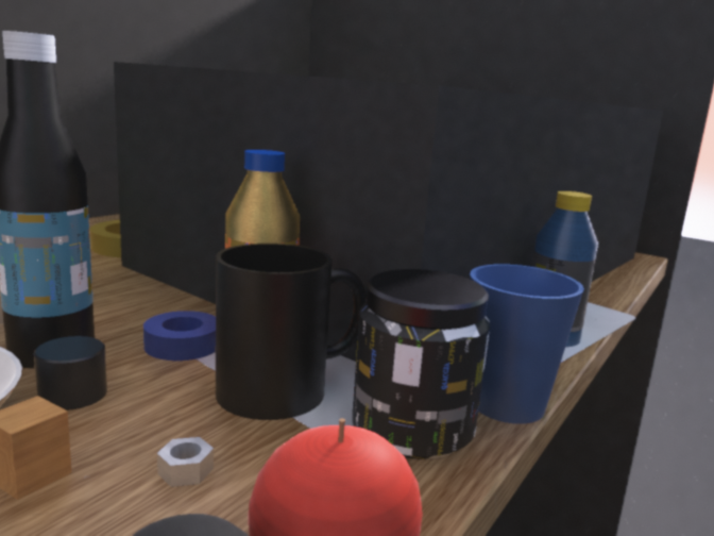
(1) How far is the cup @ (524, 338) from where the picture was taken?
Solution: 39.5 centimetres
(2) How far is the jar @ (421, 361) from where the picture was taken?
Solution: 34.9 centimetres
(3) How far is the block @ (27, 446) from where the picture was taken?
Solution: 31.9 centimetres
